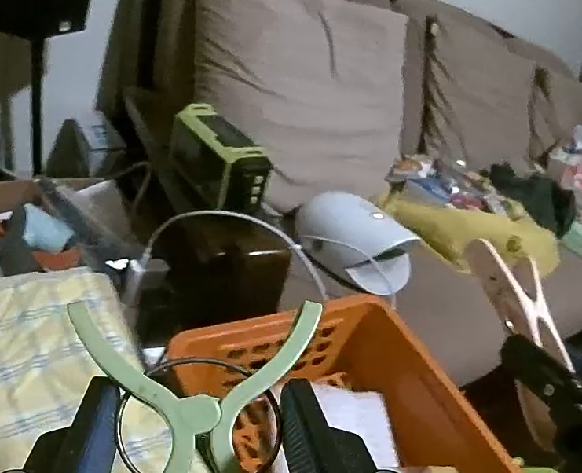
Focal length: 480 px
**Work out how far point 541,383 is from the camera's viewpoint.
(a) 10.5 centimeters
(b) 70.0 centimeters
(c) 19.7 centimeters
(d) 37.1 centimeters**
(c) 19.7 centimeters

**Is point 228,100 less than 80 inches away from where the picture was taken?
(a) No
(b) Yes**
(b) Yes

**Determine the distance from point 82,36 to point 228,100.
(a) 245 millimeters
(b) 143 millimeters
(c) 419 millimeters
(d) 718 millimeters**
(c) 419 millimeters

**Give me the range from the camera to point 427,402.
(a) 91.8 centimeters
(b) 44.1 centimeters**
(b) 44.1 centimeters

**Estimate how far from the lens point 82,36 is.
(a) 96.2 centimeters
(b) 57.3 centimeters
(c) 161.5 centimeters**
(a) 96.2 centimeters

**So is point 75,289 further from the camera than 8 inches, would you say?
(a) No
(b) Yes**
(b) Yes

